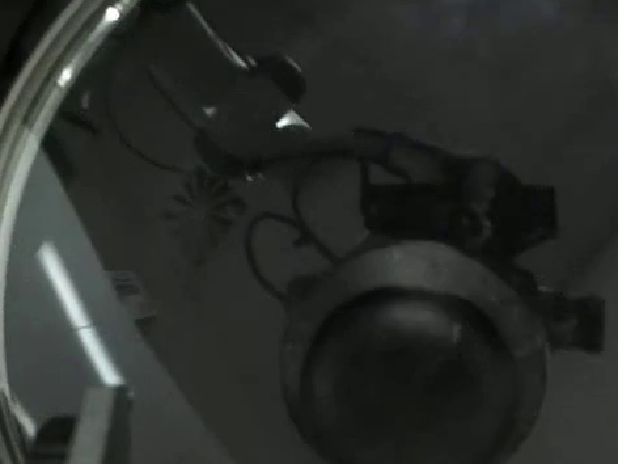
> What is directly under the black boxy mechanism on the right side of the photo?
A large round dark shape
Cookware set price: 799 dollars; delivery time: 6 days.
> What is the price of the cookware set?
The cookware set costs 799 dollars.
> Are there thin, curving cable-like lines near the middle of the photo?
Yes, thin dark cable-like lines curve near the middle.
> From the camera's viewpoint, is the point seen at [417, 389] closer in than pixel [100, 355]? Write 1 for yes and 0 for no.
1
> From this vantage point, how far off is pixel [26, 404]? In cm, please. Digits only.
27
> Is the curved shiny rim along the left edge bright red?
No, it's silvery grey.
